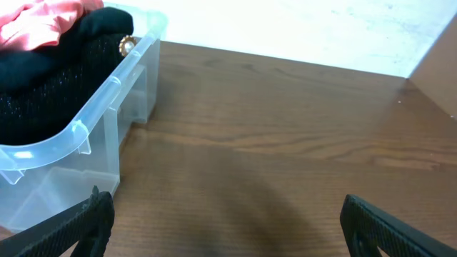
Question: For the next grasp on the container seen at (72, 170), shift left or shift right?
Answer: left

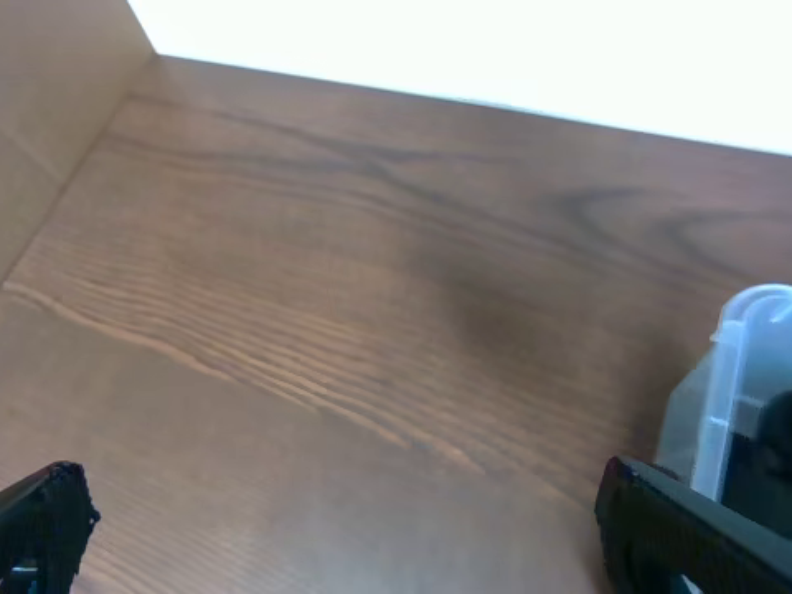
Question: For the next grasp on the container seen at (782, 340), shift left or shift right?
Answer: right

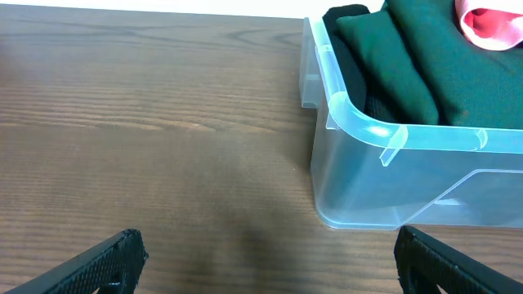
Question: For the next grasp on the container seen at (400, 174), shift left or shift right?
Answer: right

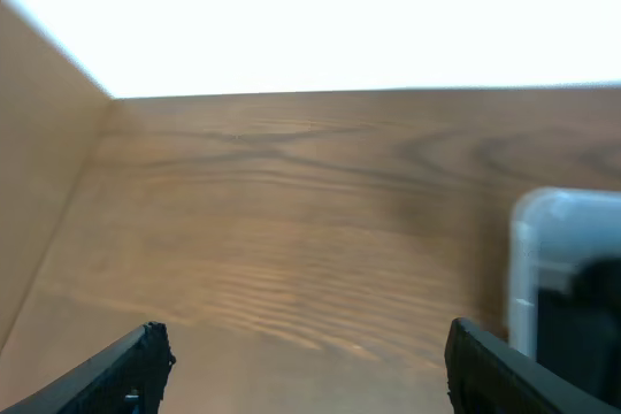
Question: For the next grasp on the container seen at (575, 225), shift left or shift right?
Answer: right

